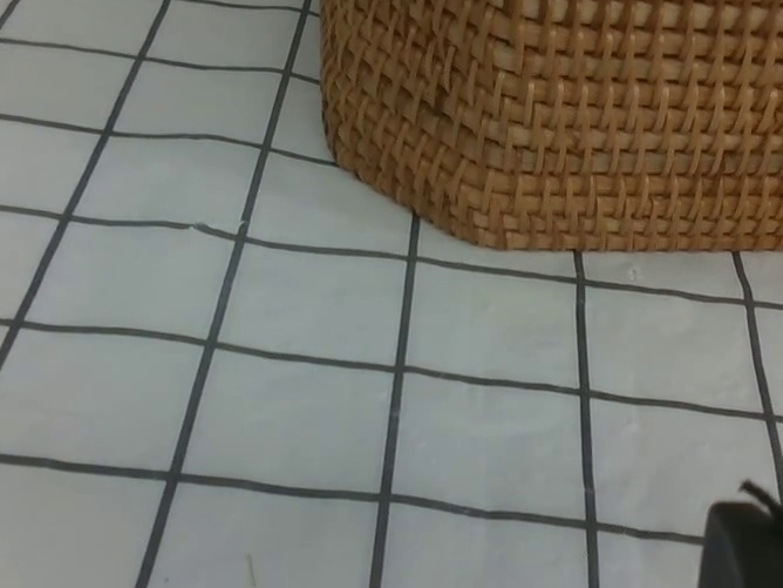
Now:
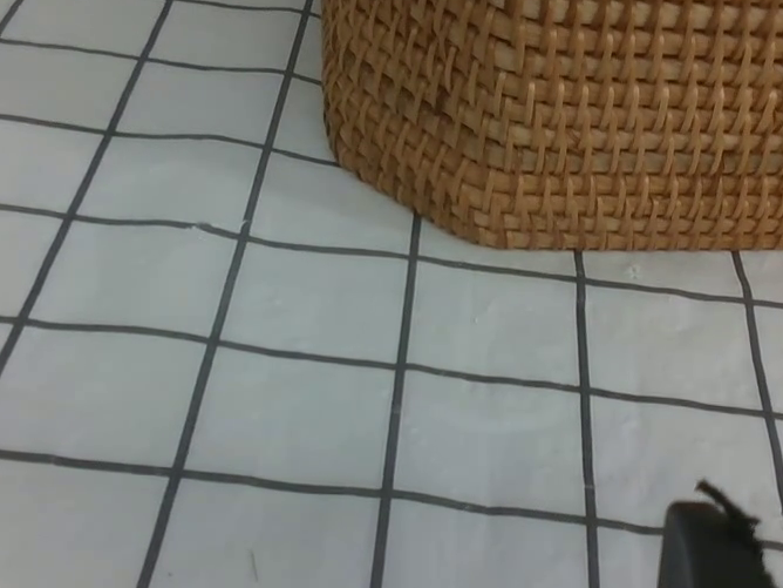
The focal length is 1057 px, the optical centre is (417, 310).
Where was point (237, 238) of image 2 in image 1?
[234, 239]
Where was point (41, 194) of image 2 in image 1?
[38, 194]
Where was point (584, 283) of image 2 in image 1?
[583, 284]
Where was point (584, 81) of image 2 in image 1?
[583, 81]
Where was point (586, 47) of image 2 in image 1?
[586, 47]
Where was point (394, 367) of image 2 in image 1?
[393, 370]
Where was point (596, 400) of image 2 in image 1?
[595, 403]
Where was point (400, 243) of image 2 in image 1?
[398, 244]
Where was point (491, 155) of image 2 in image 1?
[490, 155]
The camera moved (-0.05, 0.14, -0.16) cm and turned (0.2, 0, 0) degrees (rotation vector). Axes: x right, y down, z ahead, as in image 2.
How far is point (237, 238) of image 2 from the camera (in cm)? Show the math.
In image 1: (234, 239)
Lens distortion: small
Corrected for the turn = (234, 239) rotated by (-0.2, 0, 0) degrees = (234, 243)
Disparity in y = 243 - 238 = 5 px, too small to triangulate
Estimated depth ~ 29.6 cm
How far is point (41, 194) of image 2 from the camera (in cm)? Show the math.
In image 1: (38, 194)
Lens distortion: small
Corrected for the turn = (38, 194) rotated by (-0.2, 0, 0) degrees = (38, 198)
Disparity in y = 198 - 194 = 4 px, too small to triangulate
Estimated depth ~ 30.0 cm
